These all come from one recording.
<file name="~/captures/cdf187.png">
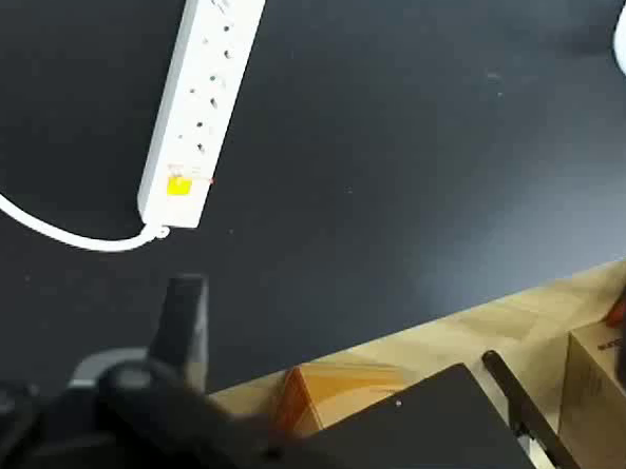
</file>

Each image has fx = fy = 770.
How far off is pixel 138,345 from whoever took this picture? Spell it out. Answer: seventy-eight centimetres
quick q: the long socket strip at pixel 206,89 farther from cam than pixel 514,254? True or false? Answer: false
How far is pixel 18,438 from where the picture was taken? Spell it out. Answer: ten centimetres
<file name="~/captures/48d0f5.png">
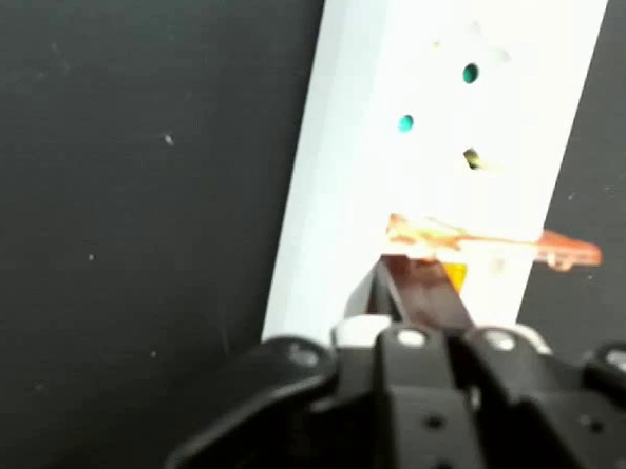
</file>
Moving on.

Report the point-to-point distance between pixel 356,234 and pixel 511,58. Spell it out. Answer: six centimetres
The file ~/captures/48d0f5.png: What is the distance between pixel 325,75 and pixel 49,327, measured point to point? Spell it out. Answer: nine centimetres
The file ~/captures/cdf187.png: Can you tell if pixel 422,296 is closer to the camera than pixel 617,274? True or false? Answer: true
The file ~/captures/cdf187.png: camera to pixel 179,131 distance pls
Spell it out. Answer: sixty-three centimetres
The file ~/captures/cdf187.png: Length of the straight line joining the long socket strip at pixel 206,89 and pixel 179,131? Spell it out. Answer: four centimetres
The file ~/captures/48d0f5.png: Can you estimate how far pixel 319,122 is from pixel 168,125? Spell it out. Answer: four centimetres
